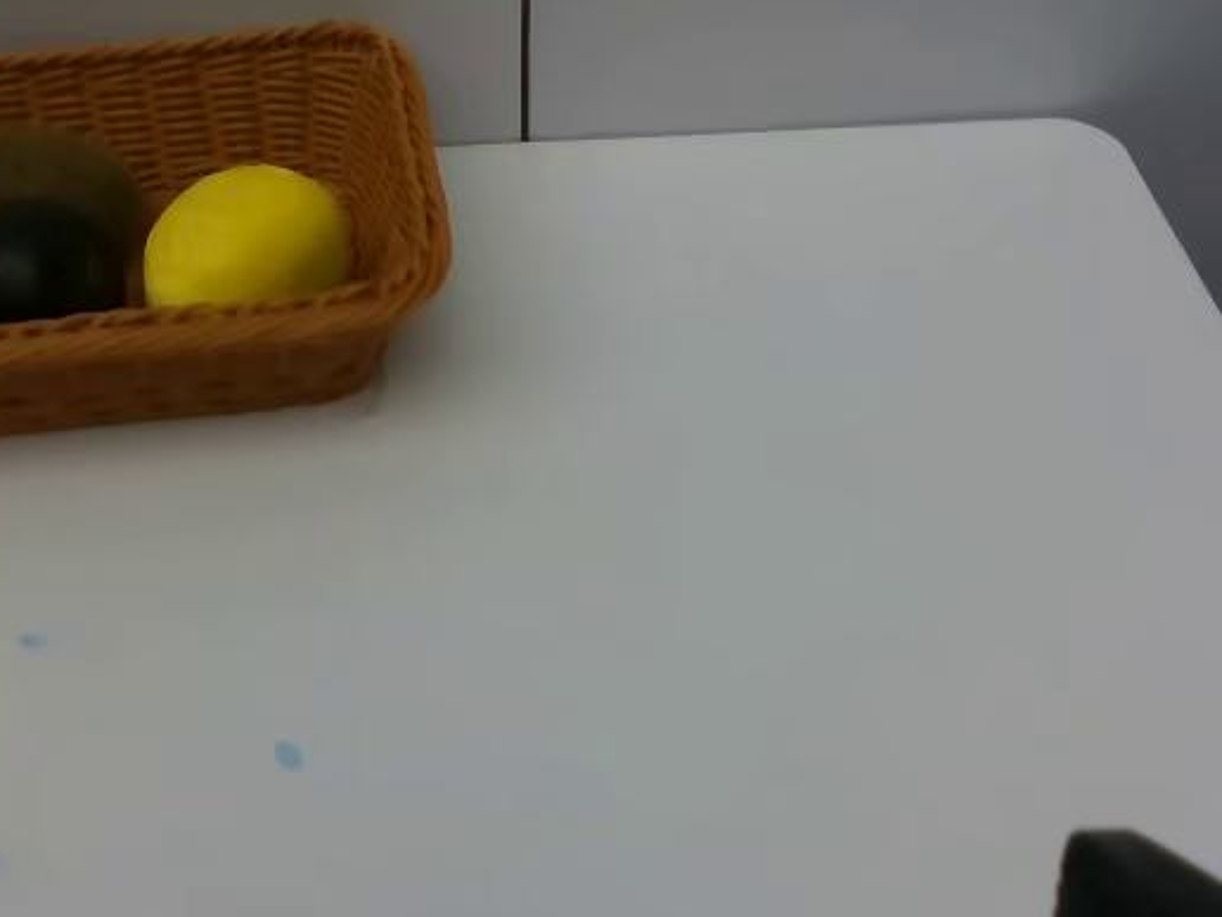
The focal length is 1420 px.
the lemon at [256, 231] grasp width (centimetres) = 7.5
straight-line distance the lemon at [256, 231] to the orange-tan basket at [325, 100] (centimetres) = 13.5
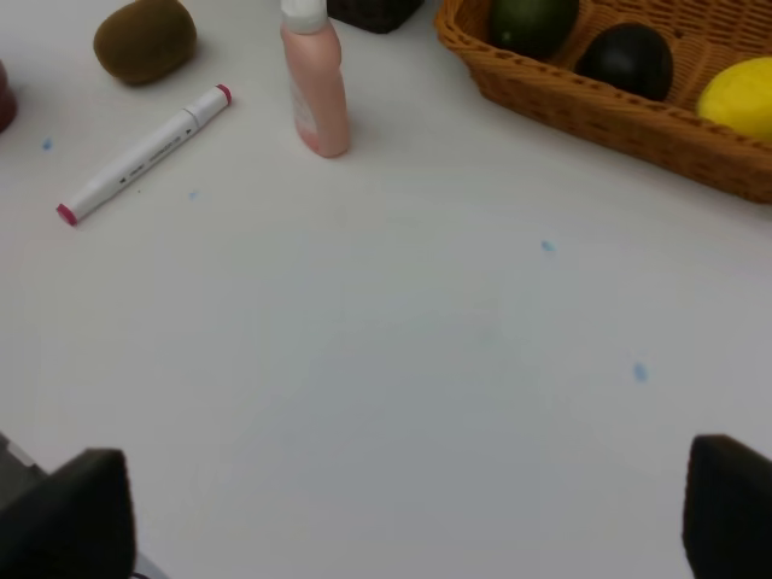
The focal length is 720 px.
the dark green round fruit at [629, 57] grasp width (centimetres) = 5.6
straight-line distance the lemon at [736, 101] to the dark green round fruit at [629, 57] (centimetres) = 7.2
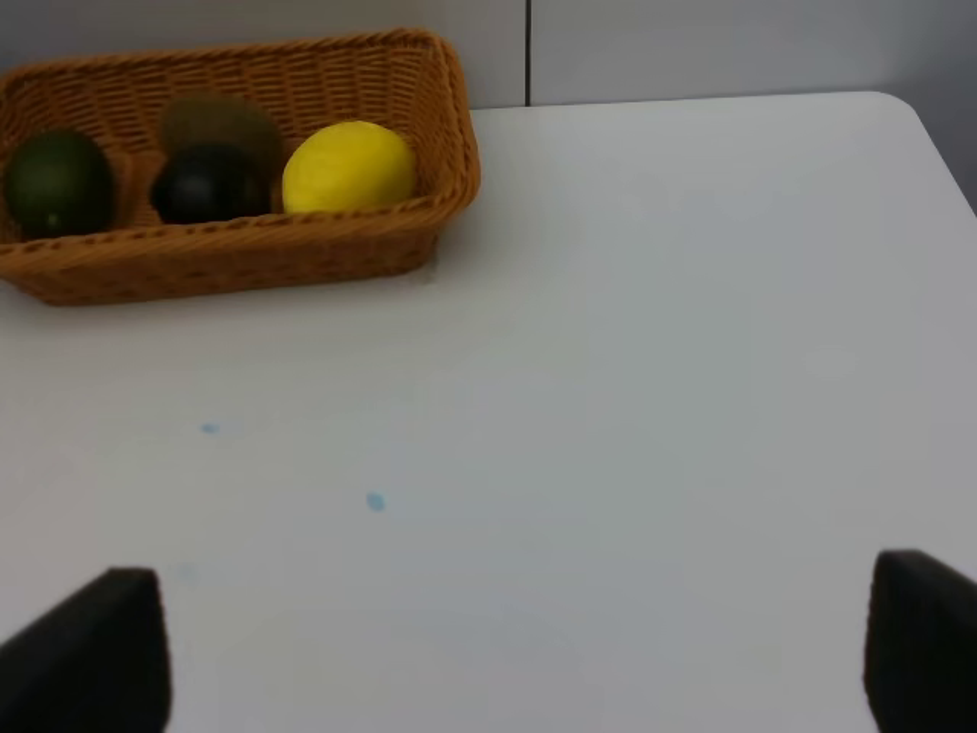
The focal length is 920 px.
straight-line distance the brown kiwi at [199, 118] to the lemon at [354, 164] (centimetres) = 13.4
